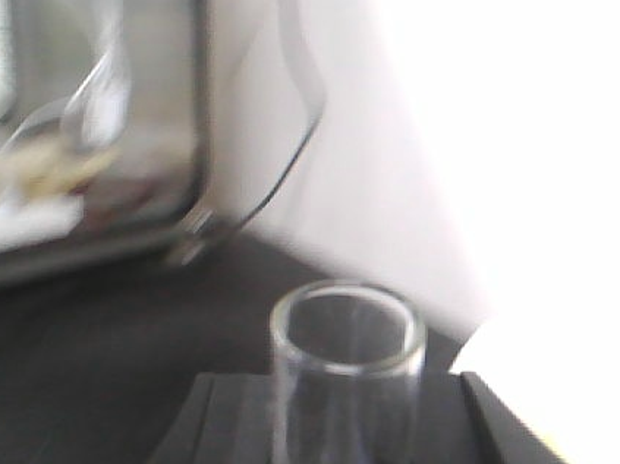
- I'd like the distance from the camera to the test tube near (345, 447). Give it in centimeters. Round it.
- 9 cm
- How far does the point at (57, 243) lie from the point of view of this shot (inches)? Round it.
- 35 in
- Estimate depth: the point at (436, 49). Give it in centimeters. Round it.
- 83 cm
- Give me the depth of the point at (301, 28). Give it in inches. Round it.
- 39 in
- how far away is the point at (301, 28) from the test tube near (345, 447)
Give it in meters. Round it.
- 0.96 m
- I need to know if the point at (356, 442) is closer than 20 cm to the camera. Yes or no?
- yes
